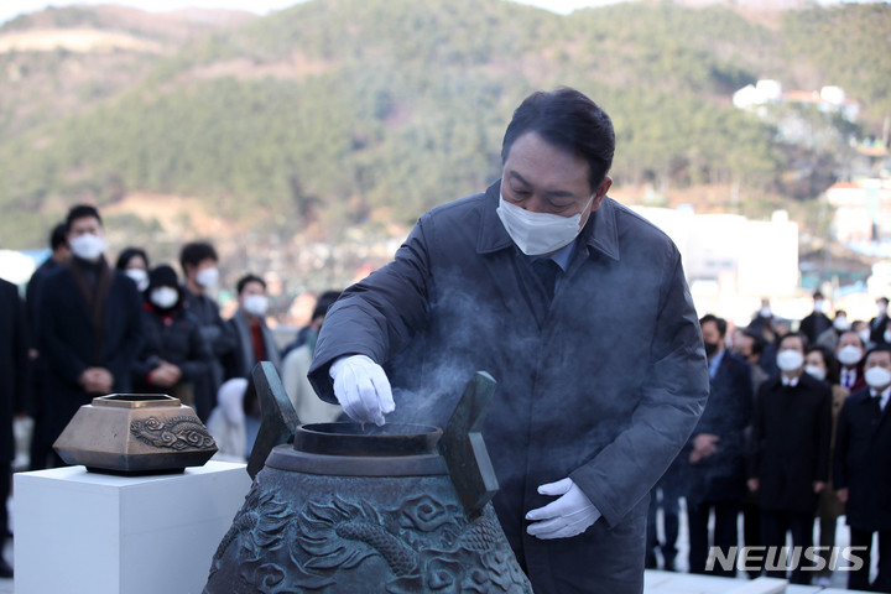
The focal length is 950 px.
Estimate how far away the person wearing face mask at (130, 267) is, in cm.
691.8
